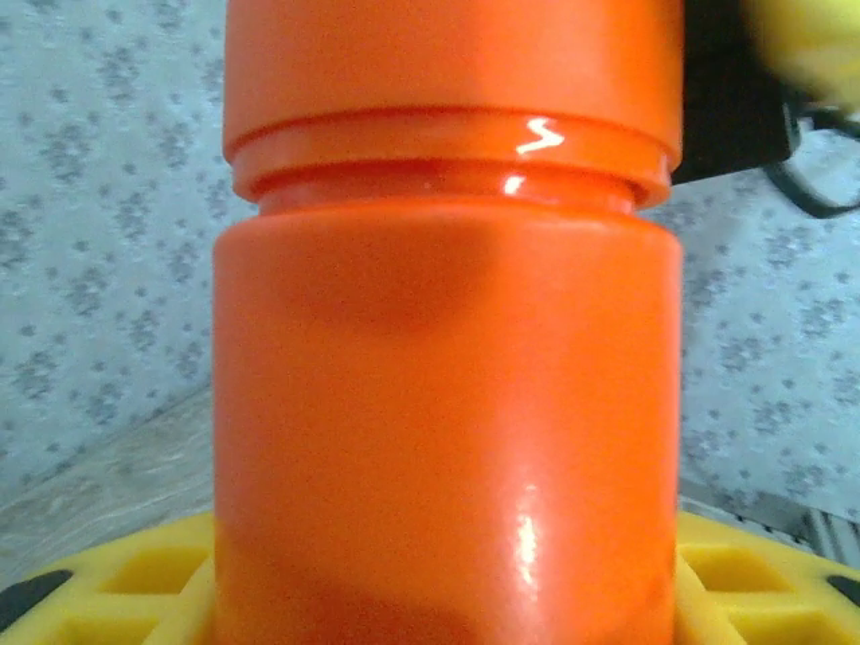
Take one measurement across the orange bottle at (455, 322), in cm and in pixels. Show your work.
Physical size ≈ 5.2 cm
Edge pixels: (215, 322), (679, 322)
Size in the image = 679 - 215 = 464 px
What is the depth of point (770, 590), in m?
0.063
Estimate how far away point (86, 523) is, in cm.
46.1
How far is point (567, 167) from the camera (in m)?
0.052
